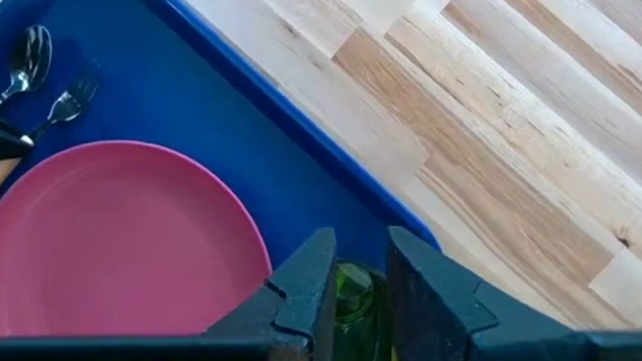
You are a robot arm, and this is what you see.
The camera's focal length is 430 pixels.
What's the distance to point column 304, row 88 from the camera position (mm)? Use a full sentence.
The camera is separated from point column 304, row 88 by 371 millimeters.
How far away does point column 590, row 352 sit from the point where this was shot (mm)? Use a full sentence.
The scene depth at point column 590, row 352 is 37 millimeters.
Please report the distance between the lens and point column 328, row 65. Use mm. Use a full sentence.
From where the picture was taken, point column 328, row 65 is about 369 millimeters away.
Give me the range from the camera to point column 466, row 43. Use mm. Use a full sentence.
The camera's distance to point column 466, row 43 comes out to 361 millimeters.
